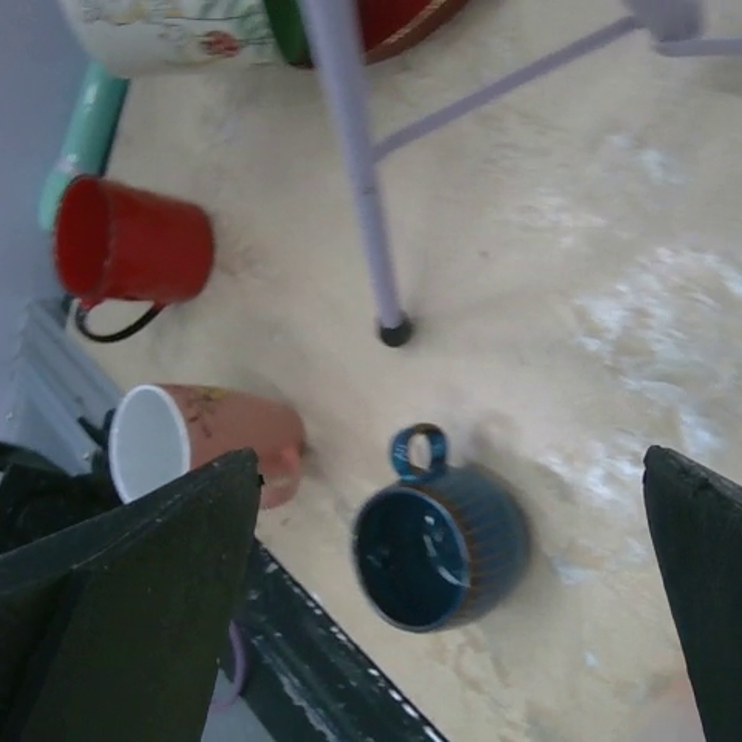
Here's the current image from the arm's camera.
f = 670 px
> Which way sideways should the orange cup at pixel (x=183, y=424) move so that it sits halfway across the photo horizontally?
right
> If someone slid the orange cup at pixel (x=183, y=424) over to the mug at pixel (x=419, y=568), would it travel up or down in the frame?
down
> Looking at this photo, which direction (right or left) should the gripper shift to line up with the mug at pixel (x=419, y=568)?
left
